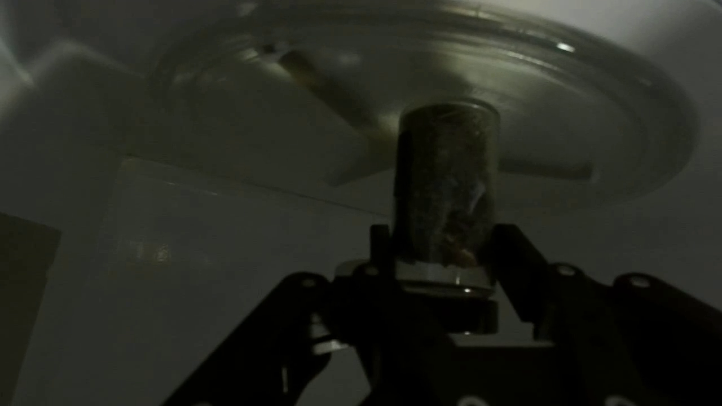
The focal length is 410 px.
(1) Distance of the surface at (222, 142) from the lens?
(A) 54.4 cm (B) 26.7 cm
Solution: (B)
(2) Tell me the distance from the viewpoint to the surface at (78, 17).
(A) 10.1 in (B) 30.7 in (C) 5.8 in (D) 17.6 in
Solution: (C)
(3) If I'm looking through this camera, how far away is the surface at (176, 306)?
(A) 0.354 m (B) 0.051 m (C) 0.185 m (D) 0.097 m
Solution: (A)
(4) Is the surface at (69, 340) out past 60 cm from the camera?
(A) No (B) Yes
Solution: (A)
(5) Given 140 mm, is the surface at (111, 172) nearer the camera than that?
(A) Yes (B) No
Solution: (B)
